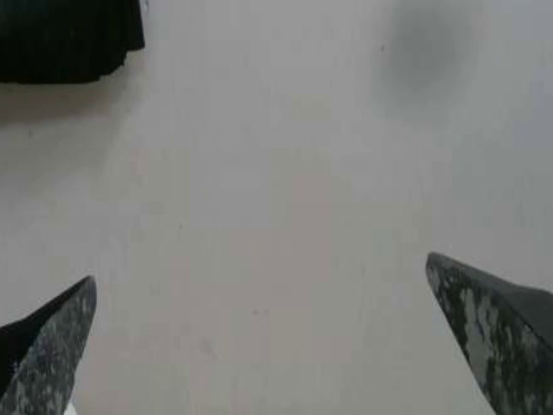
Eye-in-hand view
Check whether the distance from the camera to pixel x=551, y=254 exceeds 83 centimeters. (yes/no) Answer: No.
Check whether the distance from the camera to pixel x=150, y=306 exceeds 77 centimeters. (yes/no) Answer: No.
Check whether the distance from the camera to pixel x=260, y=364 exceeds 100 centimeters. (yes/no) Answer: No.
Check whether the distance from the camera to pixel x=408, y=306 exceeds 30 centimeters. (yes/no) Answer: Yes.
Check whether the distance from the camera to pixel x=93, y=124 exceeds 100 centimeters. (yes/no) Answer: No.
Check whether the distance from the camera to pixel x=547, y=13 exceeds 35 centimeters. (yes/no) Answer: Yes.
